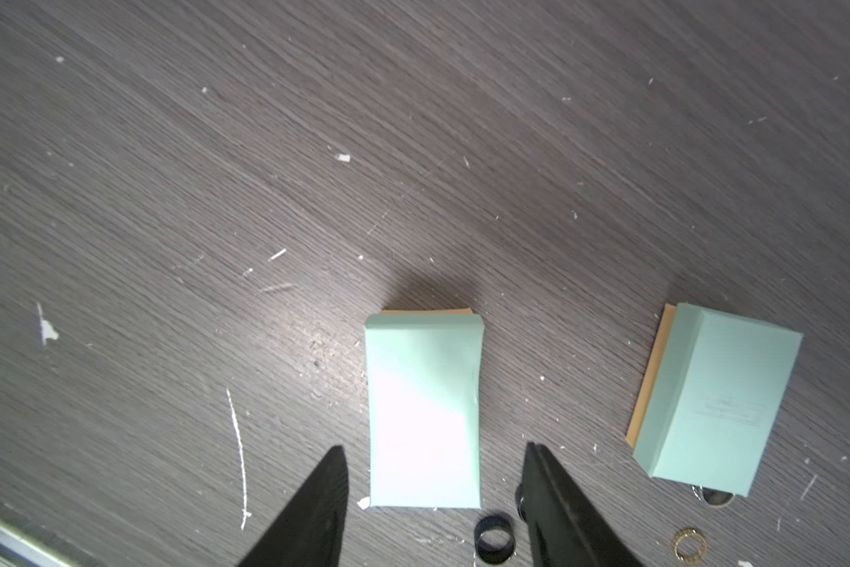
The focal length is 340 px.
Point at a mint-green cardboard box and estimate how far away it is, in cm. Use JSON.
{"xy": [729, 355], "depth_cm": 15.6}
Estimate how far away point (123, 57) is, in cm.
16.5
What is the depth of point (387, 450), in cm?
15.1
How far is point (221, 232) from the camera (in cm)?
17.5
